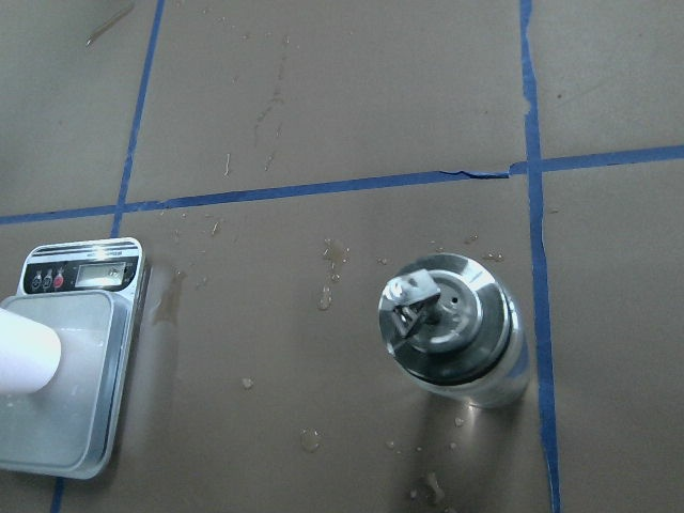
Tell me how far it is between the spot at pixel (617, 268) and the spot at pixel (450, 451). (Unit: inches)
6.5
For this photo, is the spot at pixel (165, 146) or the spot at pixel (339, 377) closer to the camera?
spot at pixel (339, 377)
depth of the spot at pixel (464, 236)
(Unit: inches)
14.6
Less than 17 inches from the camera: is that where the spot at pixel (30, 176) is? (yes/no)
no
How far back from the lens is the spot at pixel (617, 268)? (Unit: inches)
13.0
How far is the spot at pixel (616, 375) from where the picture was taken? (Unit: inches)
12.2
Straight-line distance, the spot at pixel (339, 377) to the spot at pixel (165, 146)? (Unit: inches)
12.0
